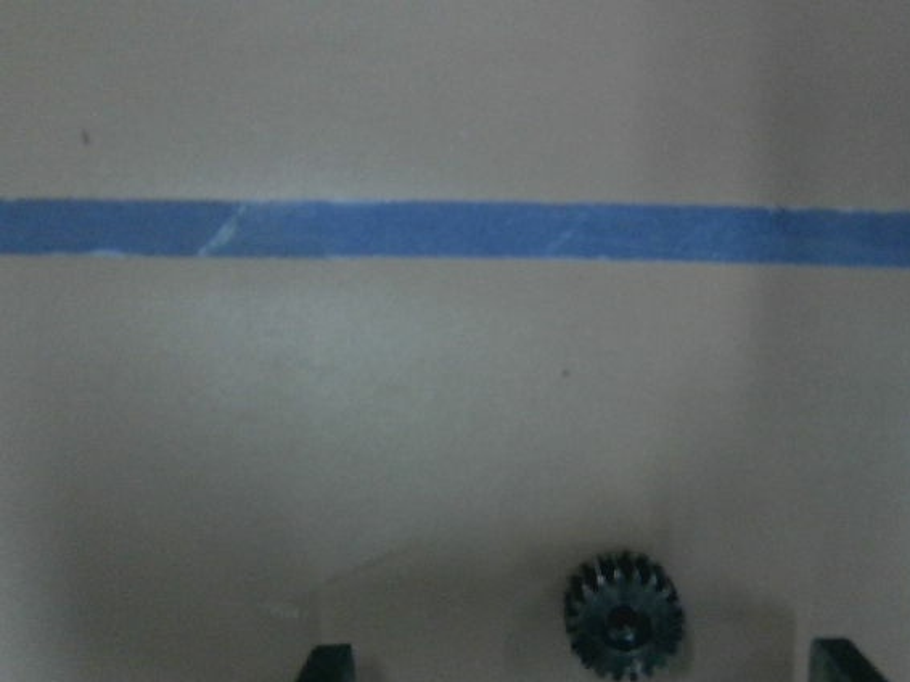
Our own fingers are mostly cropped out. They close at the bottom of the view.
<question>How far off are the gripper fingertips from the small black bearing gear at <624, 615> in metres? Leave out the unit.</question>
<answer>0.026</answer>
